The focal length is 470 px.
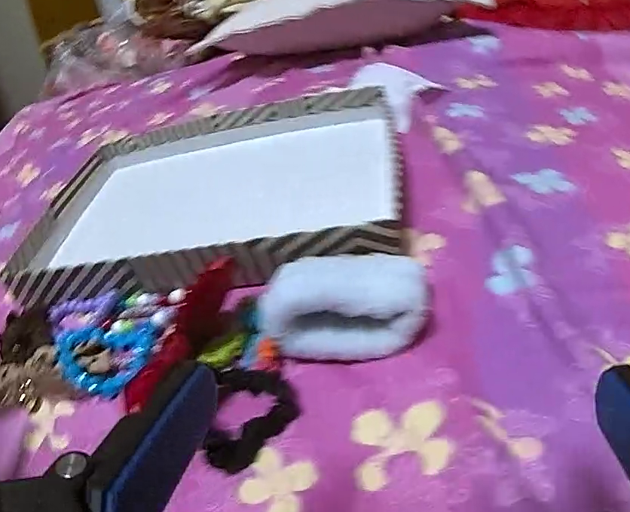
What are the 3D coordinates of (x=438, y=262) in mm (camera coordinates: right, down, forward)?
(75, 4, 276)

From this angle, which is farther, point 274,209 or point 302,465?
point 274,209

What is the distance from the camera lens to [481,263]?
265mm

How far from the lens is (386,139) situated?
41.2 centimetres

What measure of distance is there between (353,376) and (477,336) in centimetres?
6.8

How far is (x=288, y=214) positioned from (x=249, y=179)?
75mm

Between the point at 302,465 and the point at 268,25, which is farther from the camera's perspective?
the point at 268,25

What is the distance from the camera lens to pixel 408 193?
0.340 m

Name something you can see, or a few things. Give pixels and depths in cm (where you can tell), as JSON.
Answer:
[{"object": "blue bracelet", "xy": [92, 360]}, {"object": "white fluffy band", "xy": [348, 308]}, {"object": "striped box", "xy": [197, 259]}, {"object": "black scrunchie", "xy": [250, 417], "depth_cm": 22.4}]

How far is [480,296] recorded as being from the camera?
0.809ft

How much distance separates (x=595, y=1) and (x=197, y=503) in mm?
796

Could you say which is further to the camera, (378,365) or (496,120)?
(496,120)

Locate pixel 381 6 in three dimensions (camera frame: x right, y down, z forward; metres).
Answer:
(0.080, -0.341, 0.562)

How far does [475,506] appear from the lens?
0.528ft

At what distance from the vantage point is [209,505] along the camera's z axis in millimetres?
190

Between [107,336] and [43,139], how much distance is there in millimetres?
643

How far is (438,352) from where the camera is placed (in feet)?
0.741

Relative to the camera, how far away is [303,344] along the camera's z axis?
0.228 meters
